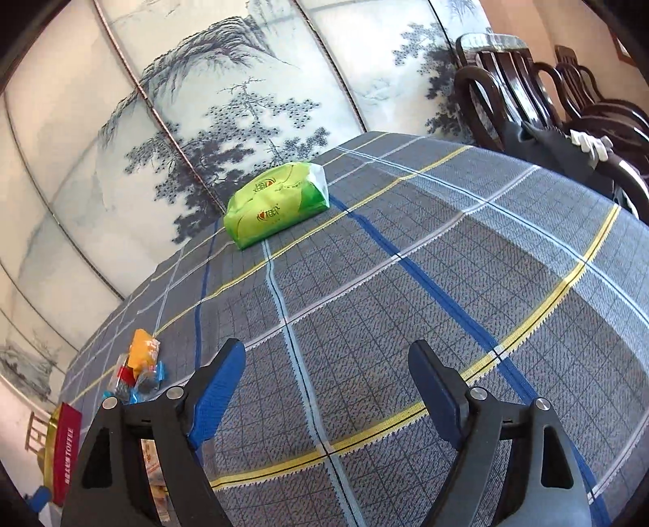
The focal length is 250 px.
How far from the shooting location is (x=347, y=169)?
0.382 meters

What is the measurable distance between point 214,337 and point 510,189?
32.4cm

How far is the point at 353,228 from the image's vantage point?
0.248 metres

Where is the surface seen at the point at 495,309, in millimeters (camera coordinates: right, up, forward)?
(101, -21, 123)

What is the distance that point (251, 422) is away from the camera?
0.463 ft

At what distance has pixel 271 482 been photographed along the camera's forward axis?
10.5 centimetres

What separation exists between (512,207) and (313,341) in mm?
202

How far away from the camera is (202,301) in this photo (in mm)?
285

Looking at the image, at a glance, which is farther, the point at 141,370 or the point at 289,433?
the point at 141,370

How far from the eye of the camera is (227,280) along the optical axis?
0.953 ft

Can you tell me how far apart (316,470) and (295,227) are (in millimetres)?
265

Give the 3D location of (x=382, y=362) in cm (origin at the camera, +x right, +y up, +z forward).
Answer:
(3.3, -5.2, 13.7)

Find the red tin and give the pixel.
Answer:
(66, 446)

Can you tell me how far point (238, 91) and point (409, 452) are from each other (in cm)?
74.3

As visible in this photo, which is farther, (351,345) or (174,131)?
(174,131)

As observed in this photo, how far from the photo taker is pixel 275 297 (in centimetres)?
22.4

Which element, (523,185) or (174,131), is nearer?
(523,185)

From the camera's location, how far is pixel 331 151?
1.671 ft
